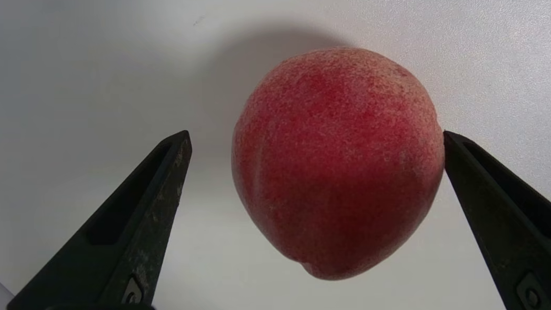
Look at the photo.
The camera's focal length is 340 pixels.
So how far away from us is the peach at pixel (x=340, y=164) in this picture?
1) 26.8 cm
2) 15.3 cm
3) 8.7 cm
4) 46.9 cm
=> 3)
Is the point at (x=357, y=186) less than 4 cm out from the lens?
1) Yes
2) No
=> 2)
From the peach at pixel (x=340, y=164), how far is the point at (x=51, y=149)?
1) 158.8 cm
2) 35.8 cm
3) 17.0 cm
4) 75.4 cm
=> 3)
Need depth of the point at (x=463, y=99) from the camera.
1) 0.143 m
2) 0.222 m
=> 1)
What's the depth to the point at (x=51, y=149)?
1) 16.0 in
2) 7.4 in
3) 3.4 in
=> 2)
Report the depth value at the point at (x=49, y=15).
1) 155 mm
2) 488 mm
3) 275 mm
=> 1)
